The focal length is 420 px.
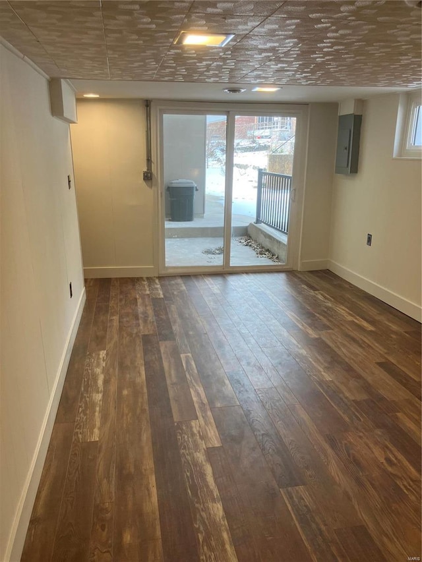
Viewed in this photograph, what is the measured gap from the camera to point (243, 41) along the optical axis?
5.96 ft

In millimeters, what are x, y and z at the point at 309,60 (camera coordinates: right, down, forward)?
(526, -1175, 2250)

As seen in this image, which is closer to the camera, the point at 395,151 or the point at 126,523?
the point at 126,523

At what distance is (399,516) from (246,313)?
2.42 meters

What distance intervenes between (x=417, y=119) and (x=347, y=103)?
1052 millimetres

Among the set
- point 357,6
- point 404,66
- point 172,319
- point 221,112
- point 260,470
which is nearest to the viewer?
point 357,6

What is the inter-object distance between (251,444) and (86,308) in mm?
2502

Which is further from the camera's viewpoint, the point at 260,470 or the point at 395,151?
the point at 395,151

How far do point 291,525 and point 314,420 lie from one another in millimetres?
755

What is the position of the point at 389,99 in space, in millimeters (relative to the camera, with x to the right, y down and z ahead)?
(1760, -1796, 4160)

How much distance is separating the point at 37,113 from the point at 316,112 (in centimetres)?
360

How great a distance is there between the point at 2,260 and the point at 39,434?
94 centimetres

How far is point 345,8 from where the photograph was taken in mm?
1372

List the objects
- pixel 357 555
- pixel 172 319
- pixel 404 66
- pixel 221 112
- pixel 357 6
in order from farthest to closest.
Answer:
1. pixel 221 112
2. pixel 172 319
3. pixel 404 66
4. pixel 357 555
5. pixel 357 6

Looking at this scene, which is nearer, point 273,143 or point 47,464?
point 47,464

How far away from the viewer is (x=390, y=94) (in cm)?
412

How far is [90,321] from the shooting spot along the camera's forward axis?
388 centimetres

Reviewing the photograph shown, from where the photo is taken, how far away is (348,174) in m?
4.94

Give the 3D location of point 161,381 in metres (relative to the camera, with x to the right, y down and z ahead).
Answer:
(-0.34, 0.69, 2.87)

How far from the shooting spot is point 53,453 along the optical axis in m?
2.17

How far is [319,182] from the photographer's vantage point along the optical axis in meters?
5.35

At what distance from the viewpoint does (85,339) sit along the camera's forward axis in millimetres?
3504

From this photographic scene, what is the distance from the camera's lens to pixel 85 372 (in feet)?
9.80
